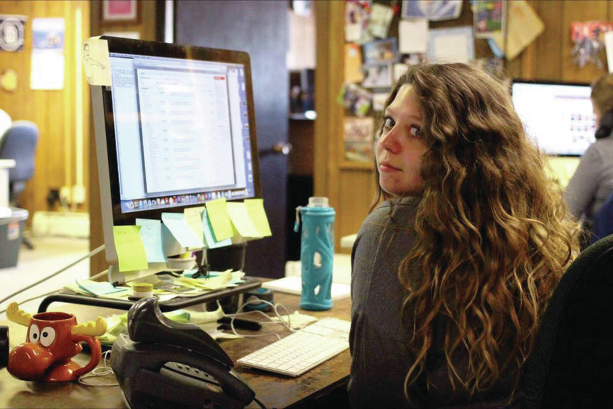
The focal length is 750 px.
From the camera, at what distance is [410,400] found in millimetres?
1023

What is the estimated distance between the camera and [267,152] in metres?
3.47

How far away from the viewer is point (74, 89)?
6.76 metres

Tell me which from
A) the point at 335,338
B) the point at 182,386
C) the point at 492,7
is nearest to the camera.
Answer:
the point at 182,386

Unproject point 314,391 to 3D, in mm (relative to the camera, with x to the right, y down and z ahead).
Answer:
(12, 276, 1104)

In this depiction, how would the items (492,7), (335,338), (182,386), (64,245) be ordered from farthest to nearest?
(64,245), (492,7), (335,338), (182,386)

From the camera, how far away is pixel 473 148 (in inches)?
42.9

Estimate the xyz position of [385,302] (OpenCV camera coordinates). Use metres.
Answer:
(0.11, 0.14, 1.05)

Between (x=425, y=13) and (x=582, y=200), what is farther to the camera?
(x=425, y=13)

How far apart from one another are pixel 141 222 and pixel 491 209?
0.63 metres

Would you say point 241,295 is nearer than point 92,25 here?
Yes

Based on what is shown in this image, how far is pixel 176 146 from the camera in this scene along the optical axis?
1.43 meters

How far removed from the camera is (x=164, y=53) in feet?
4.64

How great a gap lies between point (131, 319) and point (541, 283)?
1.88ft

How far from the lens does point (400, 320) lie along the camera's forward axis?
1.03m

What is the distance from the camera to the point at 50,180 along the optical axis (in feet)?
22.5

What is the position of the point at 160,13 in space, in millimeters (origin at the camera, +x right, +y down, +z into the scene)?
(-572, -746, 2922)

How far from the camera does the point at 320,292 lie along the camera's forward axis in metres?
1.62

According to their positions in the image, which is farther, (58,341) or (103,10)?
(103,10)

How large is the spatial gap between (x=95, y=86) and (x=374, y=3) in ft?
10.5

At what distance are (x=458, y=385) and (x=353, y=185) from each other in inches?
135

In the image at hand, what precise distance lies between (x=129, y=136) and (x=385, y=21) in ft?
10.2

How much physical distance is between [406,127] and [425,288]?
10.5 inches
